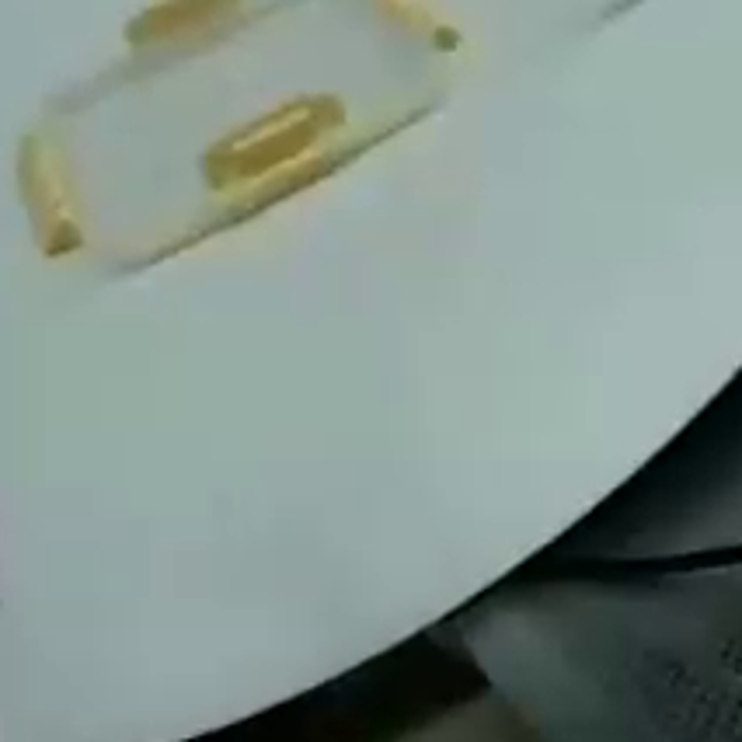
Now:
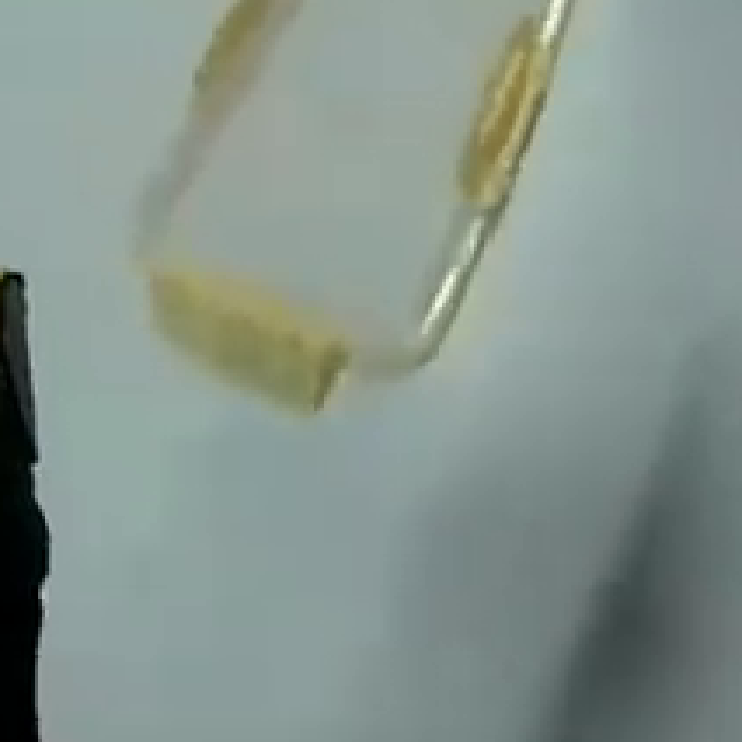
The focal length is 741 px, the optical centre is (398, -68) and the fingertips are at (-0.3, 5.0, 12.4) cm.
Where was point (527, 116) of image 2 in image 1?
[303, 167]
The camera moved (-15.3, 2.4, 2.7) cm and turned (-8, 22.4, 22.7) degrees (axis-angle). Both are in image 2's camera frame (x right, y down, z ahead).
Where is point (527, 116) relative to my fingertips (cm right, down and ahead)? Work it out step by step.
In image 1: (303, 167)
Lens distortion: small
Corrected for the turn = (303, 167) rotated by (8, -22.4, -22.7) degrees = (86, 157)
Parallax in x = 86 - 527 = -441 px
Pixels from centre = 86 - 398 = -312 px
Depth = (focal length * move right - pixels from centre * move ahead) / parallax = (741 * (-15.3) - (-312) * 2.7) / (-441) = (-11337.3 - (-842.4)) / (-441) = -10494.9 / (-441) = 23.8 cm
Right of the camera ≈ 4.3 cm
Down from the camera ≈ 6.1 cm
Offset = (right, down, depth) - fingertips = (4.3, 6.1, 23.8) - (-0.3, 5.0, 12.4) = (4.6, 1.1, 11.4) cm
Between the fingers? no
